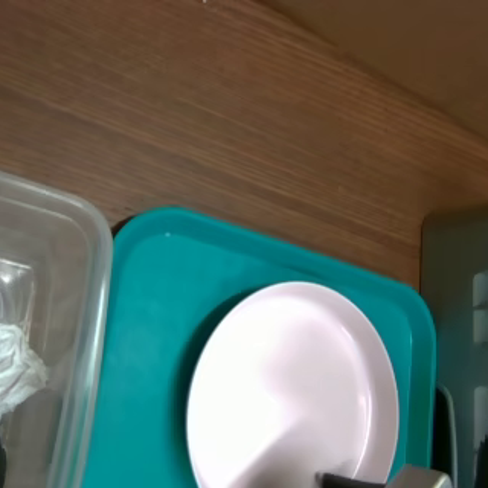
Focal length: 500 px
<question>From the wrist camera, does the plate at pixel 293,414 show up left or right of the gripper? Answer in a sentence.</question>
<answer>In this image, the plate at pixel 293,414 sits on the gripper's right.</answer>
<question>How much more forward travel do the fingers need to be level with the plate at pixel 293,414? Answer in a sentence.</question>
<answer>Depth-wise, along the approach, the plate at pixel 293,414 lies in front of the fingers by 21.3 cm.</answer>
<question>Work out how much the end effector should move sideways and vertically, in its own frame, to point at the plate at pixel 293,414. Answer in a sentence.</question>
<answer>To line the gripper up with the plate at pixel 293,414 in its own frame, it should move 3.8 cm to the right and 18.0 cm down.</answer>
